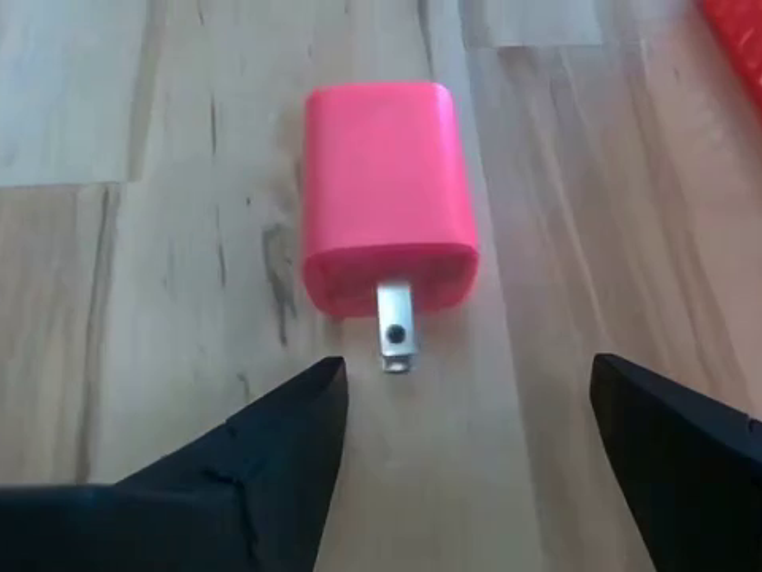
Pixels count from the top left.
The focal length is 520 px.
**Question:** Figure out the distance from the fingertips to the pink charger block. Give it in mm.
**Answer:** 44

